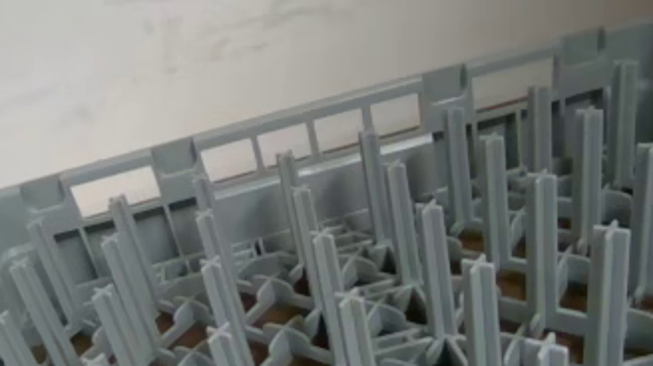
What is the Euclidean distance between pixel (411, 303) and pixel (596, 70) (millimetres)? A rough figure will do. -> 224 mm.
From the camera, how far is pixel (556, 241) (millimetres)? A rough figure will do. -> 339 mm.
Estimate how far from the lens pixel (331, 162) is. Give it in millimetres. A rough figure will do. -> 454 mm.
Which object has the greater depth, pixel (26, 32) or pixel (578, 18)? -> Pixel (578, 18).
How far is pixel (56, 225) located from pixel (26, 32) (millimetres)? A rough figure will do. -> 199 mm.
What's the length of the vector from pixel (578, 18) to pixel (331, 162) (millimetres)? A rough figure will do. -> 323 mm.
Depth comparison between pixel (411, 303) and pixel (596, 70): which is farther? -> Pixel (596, 70).
